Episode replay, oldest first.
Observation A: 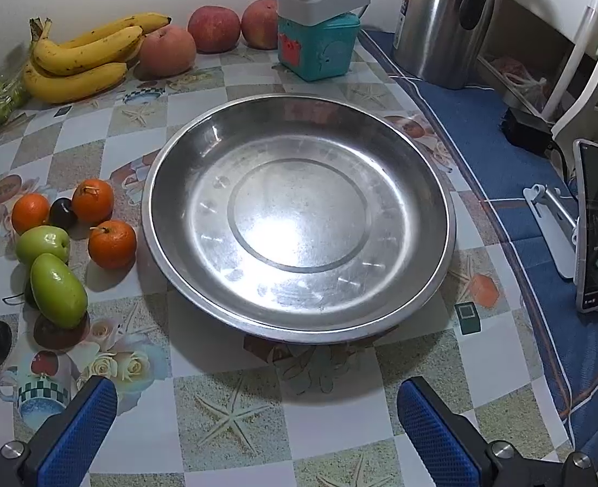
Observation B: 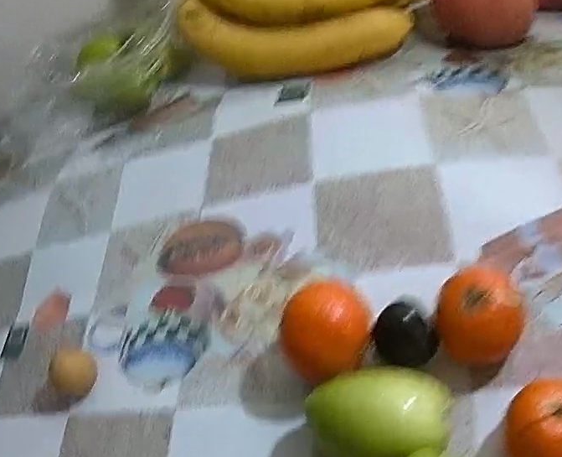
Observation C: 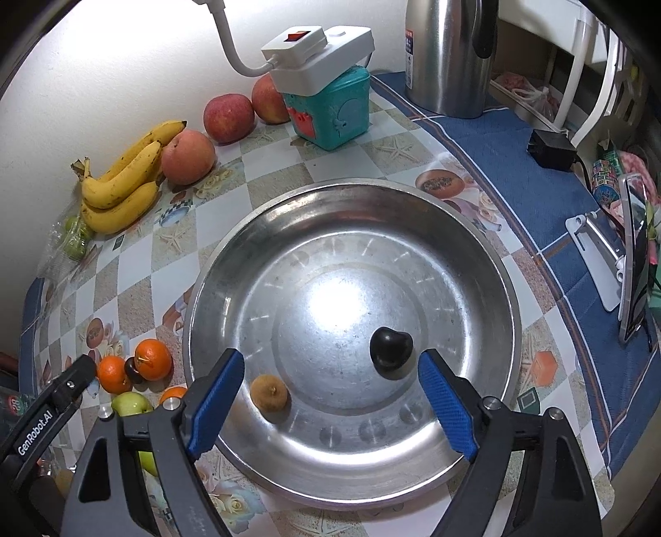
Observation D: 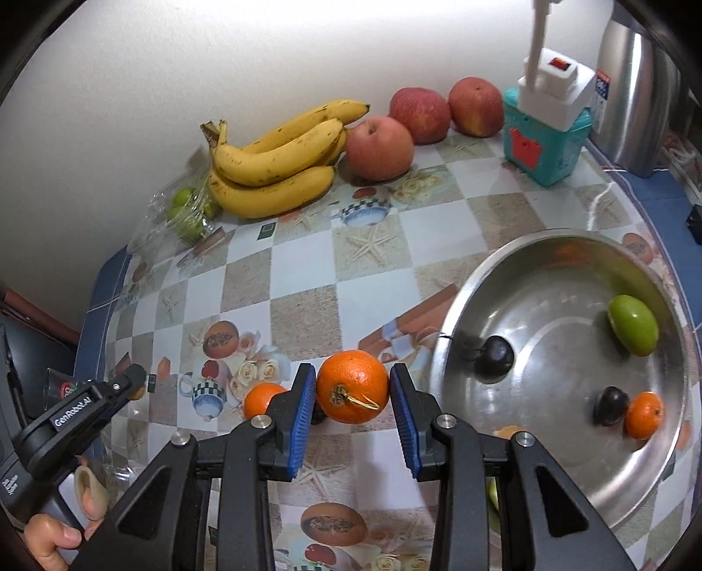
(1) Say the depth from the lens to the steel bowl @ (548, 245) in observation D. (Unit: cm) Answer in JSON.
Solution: {"result_cm": 16}
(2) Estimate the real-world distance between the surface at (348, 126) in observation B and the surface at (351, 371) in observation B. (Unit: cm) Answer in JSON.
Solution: {"result_cm": 16}
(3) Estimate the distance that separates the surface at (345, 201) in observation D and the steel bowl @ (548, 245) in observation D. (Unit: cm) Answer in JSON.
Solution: {"result_cm": 20}
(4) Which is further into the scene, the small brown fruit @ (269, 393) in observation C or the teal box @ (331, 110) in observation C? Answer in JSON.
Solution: {"result": "teal box"}
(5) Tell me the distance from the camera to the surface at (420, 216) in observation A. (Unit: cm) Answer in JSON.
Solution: {"result_cm": 27}
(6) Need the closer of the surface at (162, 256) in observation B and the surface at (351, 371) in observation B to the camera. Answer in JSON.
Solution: {"result": "surface at (351, 371) in observation B"}
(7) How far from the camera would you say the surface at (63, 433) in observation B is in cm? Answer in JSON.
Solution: {"result_cm": 24}
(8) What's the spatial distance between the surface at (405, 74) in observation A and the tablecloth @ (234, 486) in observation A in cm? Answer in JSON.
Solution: {"result_cm": 52}
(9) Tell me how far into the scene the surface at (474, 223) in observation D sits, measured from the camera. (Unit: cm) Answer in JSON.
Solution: {"result_cm": 22}
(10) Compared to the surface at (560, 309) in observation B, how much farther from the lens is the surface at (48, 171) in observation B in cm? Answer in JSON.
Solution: {"result_cm": 20}
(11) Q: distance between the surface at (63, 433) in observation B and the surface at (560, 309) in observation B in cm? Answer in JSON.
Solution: {"result_cm": 25}
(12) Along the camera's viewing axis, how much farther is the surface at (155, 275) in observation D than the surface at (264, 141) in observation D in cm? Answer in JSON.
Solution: {"result_cm": 8}
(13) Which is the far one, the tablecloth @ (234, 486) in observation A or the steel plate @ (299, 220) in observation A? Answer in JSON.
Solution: {"result": "steel plate"}
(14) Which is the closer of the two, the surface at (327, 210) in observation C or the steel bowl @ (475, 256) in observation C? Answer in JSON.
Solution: {"result": "steel bowl @ (475, 256) in observation C"}
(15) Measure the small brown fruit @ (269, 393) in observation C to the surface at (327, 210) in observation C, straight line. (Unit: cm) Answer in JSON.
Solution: {"result_cm": 15}
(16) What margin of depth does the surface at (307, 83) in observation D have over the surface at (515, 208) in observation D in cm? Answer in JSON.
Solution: {"result_cm": 6}
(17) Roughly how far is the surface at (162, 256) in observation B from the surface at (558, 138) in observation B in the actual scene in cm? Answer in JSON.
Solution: {"result_cm": 24}
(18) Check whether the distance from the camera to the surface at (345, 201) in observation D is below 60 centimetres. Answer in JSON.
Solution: {"result": true}
